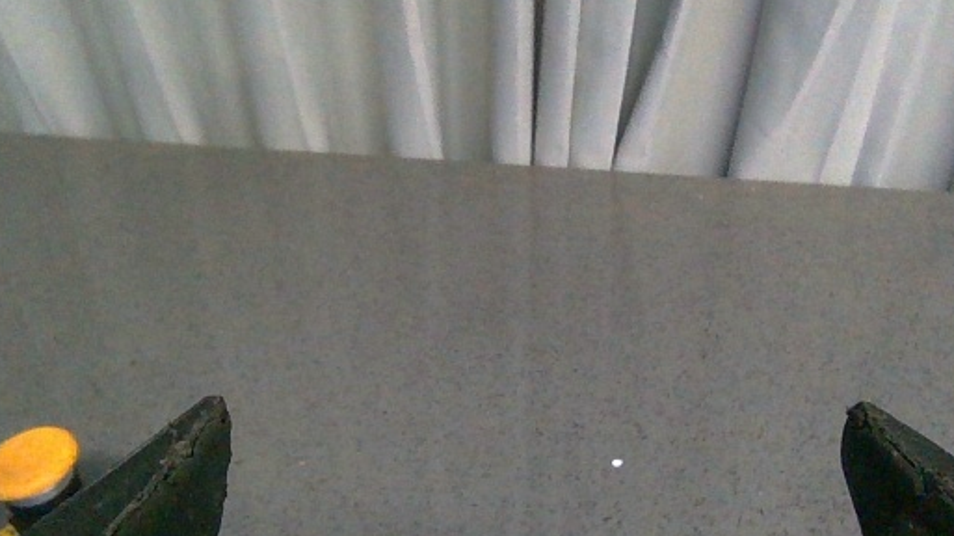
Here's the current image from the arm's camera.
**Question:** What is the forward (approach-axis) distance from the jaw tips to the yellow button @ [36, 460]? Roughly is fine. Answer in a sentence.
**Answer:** To be level with the yellow button @ [36, 460], the gripper must still advance 15 cm.

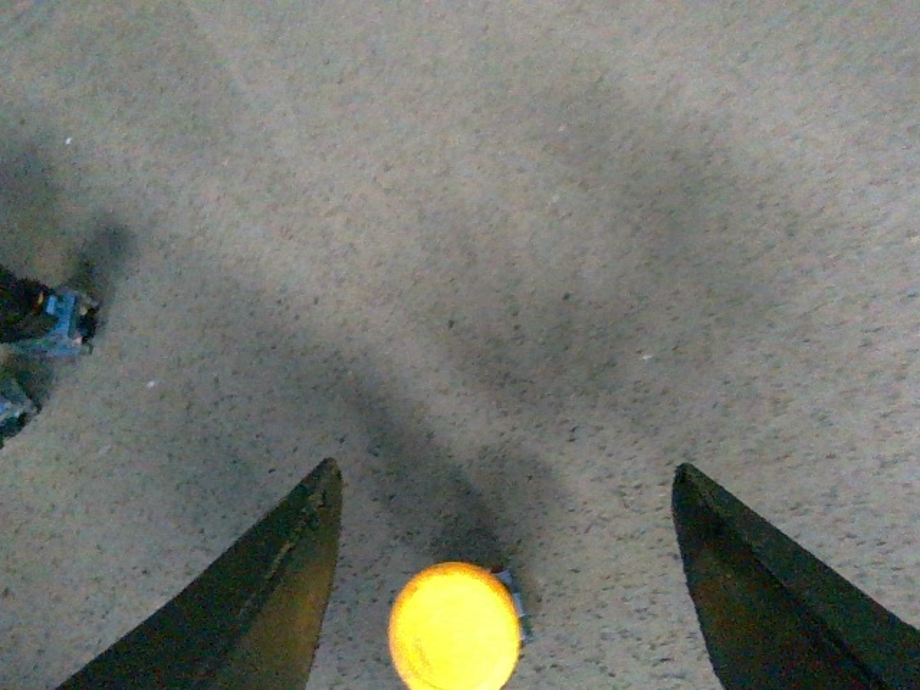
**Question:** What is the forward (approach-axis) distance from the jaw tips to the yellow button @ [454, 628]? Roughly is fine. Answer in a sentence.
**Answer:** To be level with the yellow button @ [454, 628], the gripper must still advance 3 cm.

